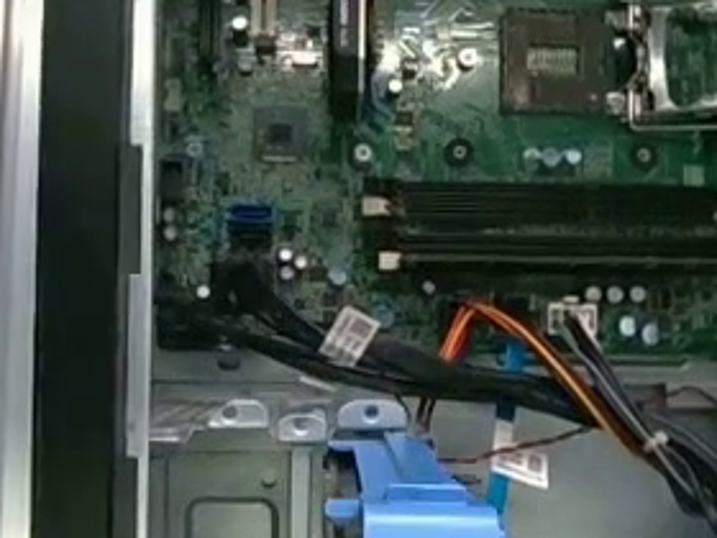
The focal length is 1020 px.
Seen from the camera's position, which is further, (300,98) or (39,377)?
(300,98)

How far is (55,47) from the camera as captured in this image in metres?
0.247

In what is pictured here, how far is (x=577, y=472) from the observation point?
0.424 m

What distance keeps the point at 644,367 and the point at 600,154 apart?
0.088 m

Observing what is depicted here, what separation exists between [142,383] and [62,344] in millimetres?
22

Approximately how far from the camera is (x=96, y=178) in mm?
246

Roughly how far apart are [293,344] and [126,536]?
0.112 m

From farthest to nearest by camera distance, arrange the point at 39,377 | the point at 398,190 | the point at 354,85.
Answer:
the point at 398,190 > the point at 354,85 > the point at 39,377

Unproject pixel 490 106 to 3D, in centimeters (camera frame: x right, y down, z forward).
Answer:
(5.3, -6.6, 41.4)

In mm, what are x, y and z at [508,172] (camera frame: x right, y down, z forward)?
(60, -39, 413)

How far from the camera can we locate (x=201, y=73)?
410 mm

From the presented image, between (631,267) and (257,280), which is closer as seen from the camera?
(257,280)

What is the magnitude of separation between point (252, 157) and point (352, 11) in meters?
0.088

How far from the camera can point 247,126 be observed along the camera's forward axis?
0.410 m

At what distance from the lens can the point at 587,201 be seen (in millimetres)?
406

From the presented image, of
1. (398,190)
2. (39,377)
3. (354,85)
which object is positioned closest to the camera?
(39,377)

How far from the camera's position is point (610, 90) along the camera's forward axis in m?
0.415

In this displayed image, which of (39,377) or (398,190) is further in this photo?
(398,190)

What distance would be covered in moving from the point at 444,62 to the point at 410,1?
0.095 feet

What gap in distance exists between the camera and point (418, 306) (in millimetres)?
401

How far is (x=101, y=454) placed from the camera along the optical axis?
242 mm

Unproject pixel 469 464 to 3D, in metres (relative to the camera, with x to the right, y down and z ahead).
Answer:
(0.040, 0.070, 0.361)

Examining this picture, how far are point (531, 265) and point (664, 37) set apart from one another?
0.352ft
